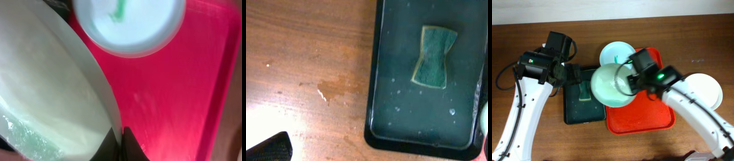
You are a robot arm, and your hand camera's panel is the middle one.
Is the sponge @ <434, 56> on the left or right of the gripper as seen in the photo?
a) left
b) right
b) right

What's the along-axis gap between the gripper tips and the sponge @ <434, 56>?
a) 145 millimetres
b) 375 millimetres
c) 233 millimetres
c) 233 millimetres

